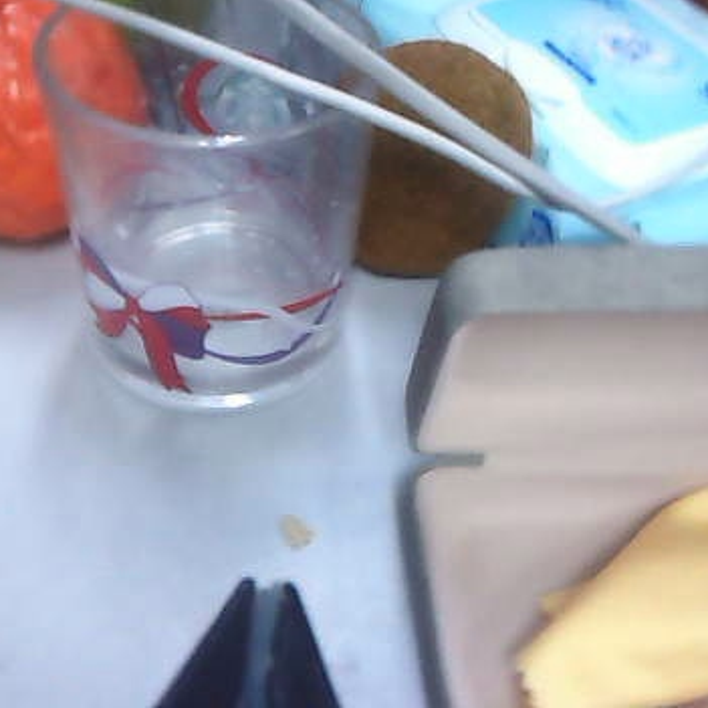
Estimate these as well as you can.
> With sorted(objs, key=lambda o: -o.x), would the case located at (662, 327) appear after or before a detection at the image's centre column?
before
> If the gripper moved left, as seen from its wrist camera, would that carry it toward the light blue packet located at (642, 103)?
no
